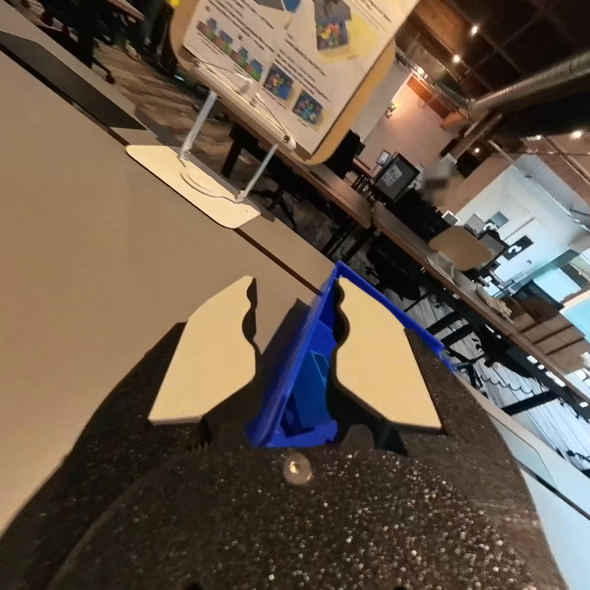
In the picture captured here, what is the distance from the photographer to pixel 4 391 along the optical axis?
0.162m

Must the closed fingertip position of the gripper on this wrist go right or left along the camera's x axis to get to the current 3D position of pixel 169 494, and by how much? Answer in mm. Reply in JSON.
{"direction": "left", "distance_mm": 22}

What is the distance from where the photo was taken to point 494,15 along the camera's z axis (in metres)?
3.330

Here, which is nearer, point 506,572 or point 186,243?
point 506,572

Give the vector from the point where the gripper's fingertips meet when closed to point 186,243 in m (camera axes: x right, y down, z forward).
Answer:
(-0.156, -0.064, 0.214)

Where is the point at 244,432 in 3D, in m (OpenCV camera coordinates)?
(-0.012, 0.032, 0.057)

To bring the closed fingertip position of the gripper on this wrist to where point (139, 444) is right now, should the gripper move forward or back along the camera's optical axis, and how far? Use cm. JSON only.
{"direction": "back", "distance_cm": 8.8}

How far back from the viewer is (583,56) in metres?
2.412

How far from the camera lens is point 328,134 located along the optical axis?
0.444 m

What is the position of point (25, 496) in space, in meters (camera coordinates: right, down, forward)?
(-0.153, 0.114, 0.140)

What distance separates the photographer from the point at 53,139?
34.0cm

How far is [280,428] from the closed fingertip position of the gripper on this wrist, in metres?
0.180

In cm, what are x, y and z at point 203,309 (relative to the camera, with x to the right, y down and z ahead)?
(-3.6, 0.6, 9.7)

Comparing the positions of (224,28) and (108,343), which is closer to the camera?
(108,343)

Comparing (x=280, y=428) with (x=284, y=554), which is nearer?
(x=284, y=554)

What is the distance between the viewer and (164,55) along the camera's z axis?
3.723 metres

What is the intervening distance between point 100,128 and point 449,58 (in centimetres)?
682.7

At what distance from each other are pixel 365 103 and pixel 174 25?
347 mm

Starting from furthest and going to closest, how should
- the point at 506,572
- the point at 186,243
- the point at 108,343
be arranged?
the point at 186,243
the point at 108,343
the point at 506,572

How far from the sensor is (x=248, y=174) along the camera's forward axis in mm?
3035

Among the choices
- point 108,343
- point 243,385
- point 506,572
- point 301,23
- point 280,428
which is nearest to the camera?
point 506,572

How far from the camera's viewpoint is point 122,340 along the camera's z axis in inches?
8.77

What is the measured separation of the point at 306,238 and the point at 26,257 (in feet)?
8.600

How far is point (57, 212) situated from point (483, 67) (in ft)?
21.311

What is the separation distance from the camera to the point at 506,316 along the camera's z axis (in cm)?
189.0

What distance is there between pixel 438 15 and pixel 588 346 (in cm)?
556.1

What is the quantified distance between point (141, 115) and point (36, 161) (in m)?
0.342
